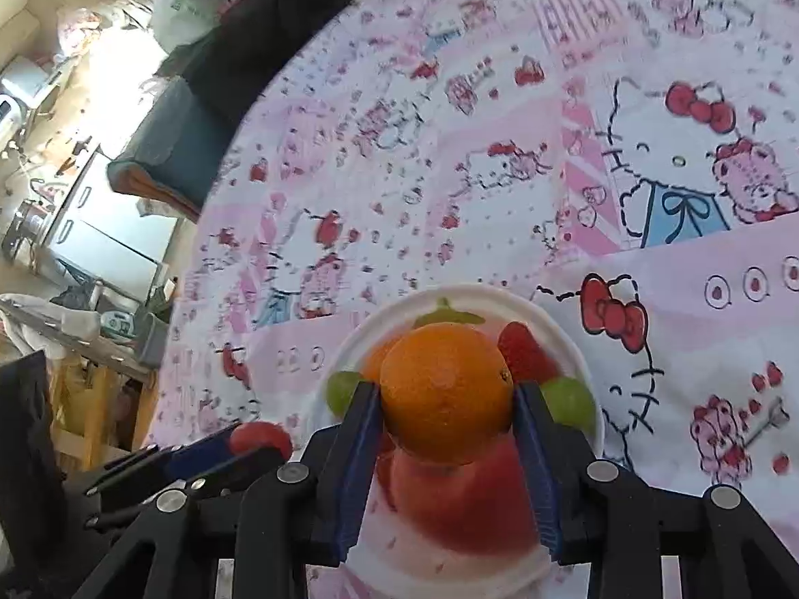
Measured across, the orange near (447, 382) comes to 3.7 cm.
Measured point to point, the orange near (447, 382) and the strawberry near (526, 361) are 10.3 cm apart.
Between the orange near (447, 382) and the white plate near (401, 564), the lens is nearest to the orange.
